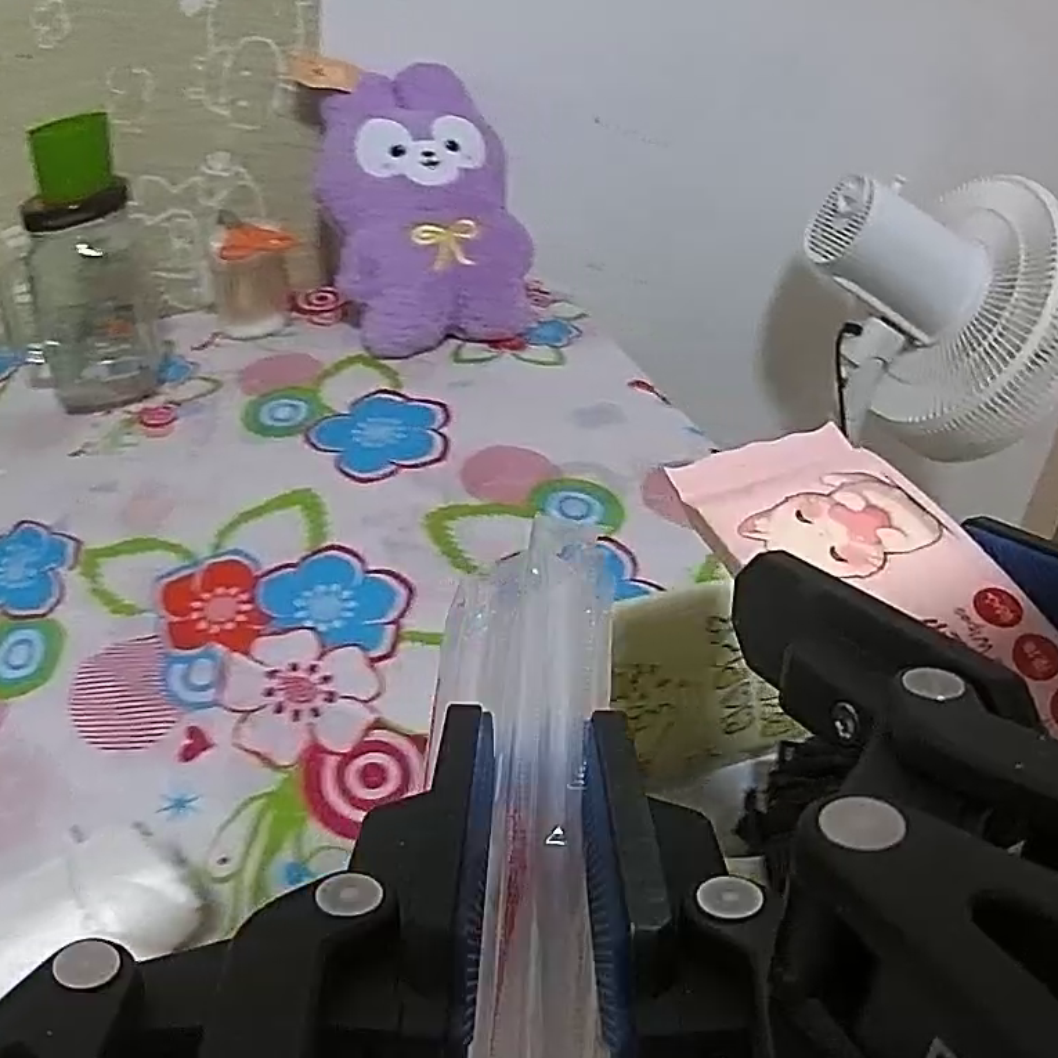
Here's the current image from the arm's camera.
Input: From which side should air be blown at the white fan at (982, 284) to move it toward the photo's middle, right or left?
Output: right
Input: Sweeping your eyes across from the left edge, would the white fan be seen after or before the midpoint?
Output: after
